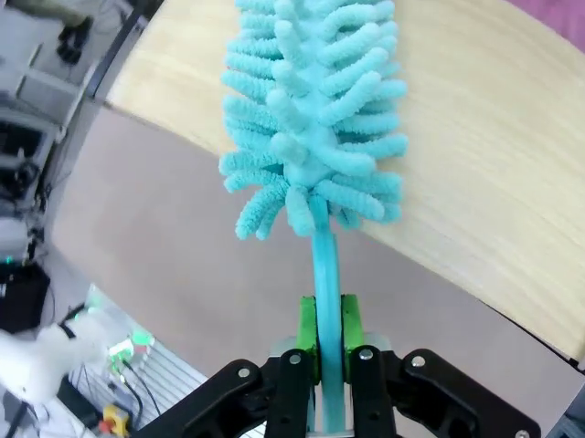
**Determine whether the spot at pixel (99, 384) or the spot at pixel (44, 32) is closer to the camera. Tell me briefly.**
Pretty sure it's the spot at pixel (99, 384).

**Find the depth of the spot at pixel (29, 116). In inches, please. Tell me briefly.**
It's roughly 55.1 inches from the lens.

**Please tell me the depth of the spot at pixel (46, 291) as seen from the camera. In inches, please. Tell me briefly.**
I'd say 68.8 inches.

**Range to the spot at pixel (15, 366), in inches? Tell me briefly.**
15.8 inches.

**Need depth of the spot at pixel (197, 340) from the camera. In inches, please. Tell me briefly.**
22.0 inches, roughly.

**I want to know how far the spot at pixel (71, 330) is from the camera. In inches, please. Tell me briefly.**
23.3 inches.

